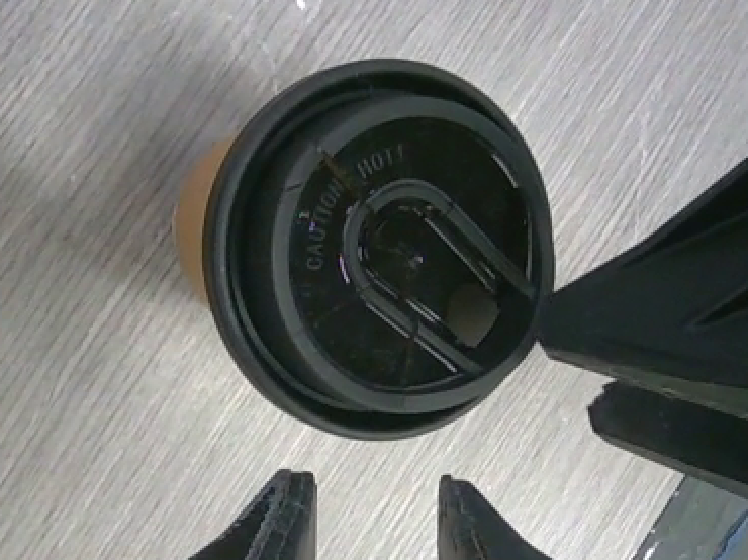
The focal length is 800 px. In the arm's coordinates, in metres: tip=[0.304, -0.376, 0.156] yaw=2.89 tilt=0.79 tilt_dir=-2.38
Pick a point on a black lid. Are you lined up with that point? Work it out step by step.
Black lid: pixel (379, 227)
Where the gripper would land, going straight down: (183, 359)
Error right in the image ≈ 0.017 m
Error up in the image ≈ 0.047 m
Image right, in the arm's axes = (cos(yaw), sin(yaw)) = (cos(2.89), sin(2.89)) = (-0.969, 0.249)
Image up, in the arm's axes = (-sin(yaw), cos(yaw)) = (-0.249, -0.969)
Move = error right × image right + error up × image up = 0.017 × (-0.969, 0.249) + 0.047 × (-0.249, -0.969) = (-0.028, -0.041) m
Target = tip + move = (0.304, -0.376) + (-0.028, -0.041) = (0.276, -0.417) m
Distance to move = √((-0.028)² + (-0.041)²) = 0.050 m
Lined up (within 0.02 m)? 0.050 ≥ 0.02, so no
